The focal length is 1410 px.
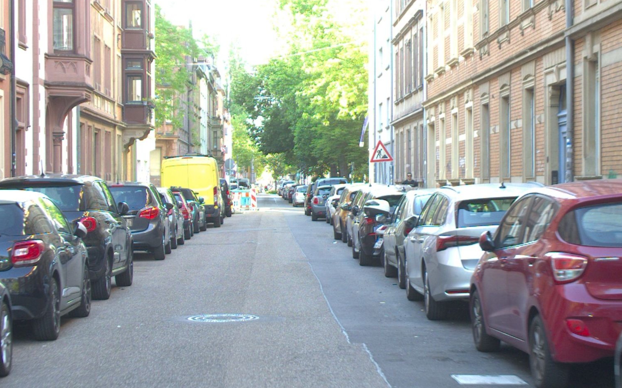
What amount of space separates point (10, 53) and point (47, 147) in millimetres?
5103

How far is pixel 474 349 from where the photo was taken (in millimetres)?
12733

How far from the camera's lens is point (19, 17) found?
114 feet

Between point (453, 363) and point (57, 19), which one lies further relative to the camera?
point (57, 19)

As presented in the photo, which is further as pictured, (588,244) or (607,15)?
(607,15)

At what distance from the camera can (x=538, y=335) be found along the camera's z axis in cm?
1052

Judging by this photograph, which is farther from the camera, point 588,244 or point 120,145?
point 120,145

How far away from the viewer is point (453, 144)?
1825 inches

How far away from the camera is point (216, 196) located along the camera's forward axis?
160 feet

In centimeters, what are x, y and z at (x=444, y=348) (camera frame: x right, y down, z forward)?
(120, 138, 1269)

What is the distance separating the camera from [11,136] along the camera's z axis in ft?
111

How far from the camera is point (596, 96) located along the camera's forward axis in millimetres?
25259

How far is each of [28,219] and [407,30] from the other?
50.2 meters

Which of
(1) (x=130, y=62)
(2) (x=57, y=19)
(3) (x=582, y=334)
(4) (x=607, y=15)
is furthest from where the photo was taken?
(1) (x=130, y=62)

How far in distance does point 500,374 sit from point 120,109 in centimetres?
4633

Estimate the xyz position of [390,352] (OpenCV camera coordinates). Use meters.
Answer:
(0.69, 1.39, 12.37)

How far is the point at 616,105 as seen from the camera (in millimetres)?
23847

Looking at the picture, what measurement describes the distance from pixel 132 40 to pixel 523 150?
31.7 meters

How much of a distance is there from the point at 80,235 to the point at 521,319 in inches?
224

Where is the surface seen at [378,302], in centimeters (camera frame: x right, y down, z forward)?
(85, 136, 1781)

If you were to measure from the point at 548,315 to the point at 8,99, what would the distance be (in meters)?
25.1

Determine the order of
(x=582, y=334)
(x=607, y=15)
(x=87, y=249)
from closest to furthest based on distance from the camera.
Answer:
(x=582, y=334) < (x=87, y=249) < (x=607, y=15)

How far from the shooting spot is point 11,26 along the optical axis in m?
33.6
